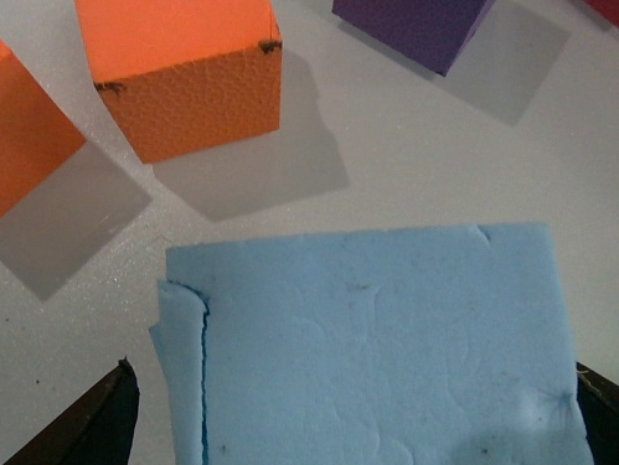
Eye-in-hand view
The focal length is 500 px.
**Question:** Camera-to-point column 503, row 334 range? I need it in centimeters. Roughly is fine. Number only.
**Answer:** 7

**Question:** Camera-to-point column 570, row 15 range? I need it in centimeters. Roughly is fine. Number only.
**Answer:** 24

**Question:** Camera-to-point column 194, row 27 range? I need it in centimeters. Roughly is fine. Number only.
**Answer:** 15

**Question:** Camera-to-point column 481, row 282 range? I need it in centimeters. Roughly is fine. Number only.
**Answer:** 8

